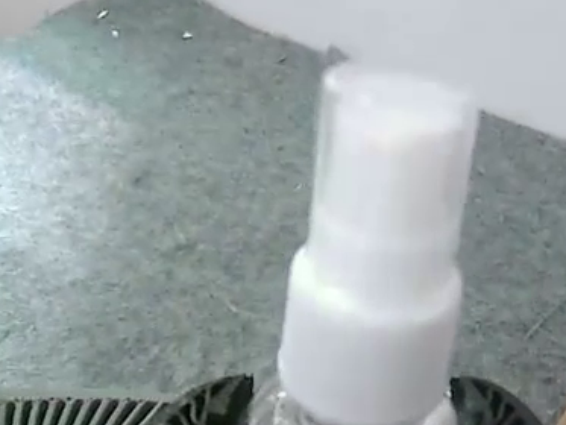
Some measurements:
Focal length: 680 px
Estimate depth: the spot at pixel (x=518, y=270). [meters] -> 0.406
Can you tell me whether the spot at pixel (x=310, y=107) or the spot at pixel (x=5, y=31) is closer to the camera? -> spot at pixel (x=310, y=107)
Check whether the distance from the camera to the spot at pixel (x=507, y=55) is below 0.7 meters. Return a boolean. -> True
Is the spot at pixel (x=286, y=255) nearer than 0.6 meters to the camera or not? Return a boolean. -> True
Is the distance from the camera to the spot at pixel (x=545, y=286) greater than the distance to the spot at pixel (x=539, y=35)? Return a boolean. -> False
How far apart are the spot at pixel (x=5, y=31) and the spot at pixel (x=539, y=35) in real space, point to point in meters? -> 0.812
